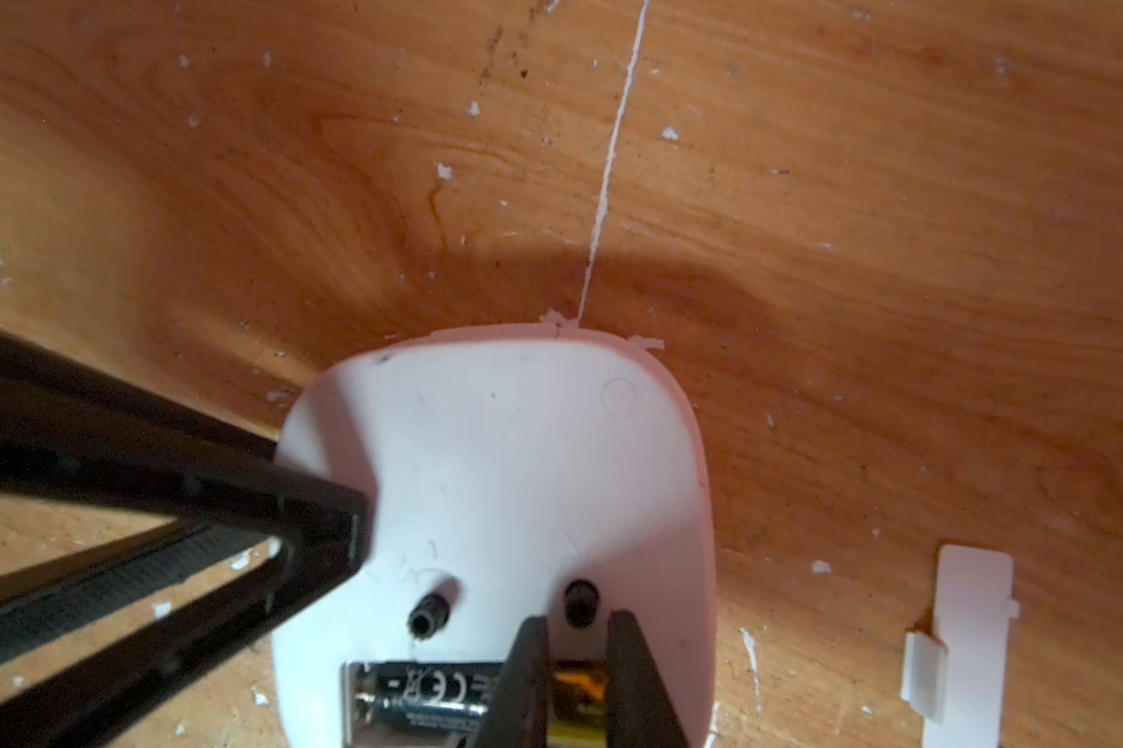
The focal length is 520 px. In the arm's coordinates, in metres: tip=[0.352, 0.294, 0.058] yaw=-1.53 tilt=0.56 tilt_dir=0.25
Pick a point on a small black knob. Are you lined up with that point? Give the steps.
Small black knob: pixel (582, 599)
Spot straight below the gripper: (586, 633)
Gap right in the picture ≈ -0.001 m
Gap up in the picture ≈ 0.006 m
Picture right, in the arm's axes = (cos(yaw), sin(yaw)) = (cos(-1.53), sin(-1.53)) = (0.041, -0.999)
Picture up, in the arm's axes = (-sin(yaw), cos(yaw)) = (0.999, 0.041)
Move = gap right × picture right + gap up × picture up = -0.001 × (0.041, -0.999) + 0.006 × (0.999, 0.041) = (0.006, 0.001) m
Target = tip + move = (0.352, 0.294) + (0.006, 0.001) = (0.358, 0.295) m
Length of the move = √(0.006² + 0.001²) = 0.006 m
Lined up (within 0.02 m)? 0.006 < 0.02, so yes
